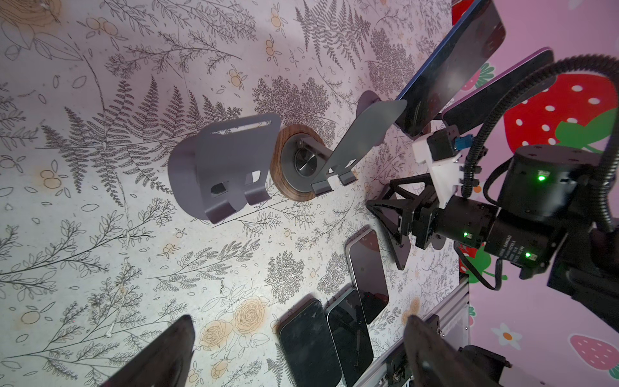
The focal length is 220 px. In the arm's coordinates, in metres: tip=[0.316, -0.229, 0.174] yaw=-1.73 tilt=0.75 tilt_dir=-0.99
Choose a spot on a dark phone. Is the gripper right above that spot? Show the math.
Dark phone: at (345, 313)
Spot straight below the gripper: (209, 257)
Error right in the picture: about 0.196 m
Error up in the picture: about -0.107 m
Picture right, in the arm's axes = (cos(yaw), sin(yaw)) = (cos(-1.73), sin(-1.73)) = (-0.159, -0.987)
Picture up, in the arm's axes = (-sin(yaw), cos(yaw)) = (0.987, -0.159)
Move = error right * picture right + error up * picture up = 0.196 * (-0.159, -0.987) + (-0.107) * (0.987, -0.159) = (-0.137, -0.176) m
Goal = tip + move = (0.316, -0.229) + (-0.137, -0.176) = (0.179, -0.405) m
Length of the move = sqrt((-0.137)^2 + (-0.176)^2) = 0.223 m
Lined up (within 0.02 m)? 0.223 >= 0.02, so no
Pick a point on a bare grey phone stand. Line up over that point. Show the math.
Bare grey phone stand: at (216, 159)
Spot straight below the gripper: (209, 257)
Error right in the picture: about -0.019 m (measured in the arm's xy plane; from this camera angle, the point appears right of the landing spot)
Error up in the picture: about 0.078 m
Picture right, in the arm's axes = (cos(yaw), sin(yaw)) = (cos(-1.73), sin(-1.73)) = (-0.159, -0.987)
Picture up, in the arm's axes = (-sin(yaw), cos(yaw)) = (0.987, -0.159)
Move = error right * picture right + error up * picture up = -0.019 * (-0.159, -0.987) + 0.078 * (0.987, -0.159) = (0.080, 0.006) m
Goal = tip + move = (0.316, -0.229) + (0.080, 0.006) = (0.396, -0.223) m
Length of the move = sqrt(0.080^2 + 0.006^2) = 0.080 m
Lined up already (within 0.02 m)? 0.080 >= 0.02, so no
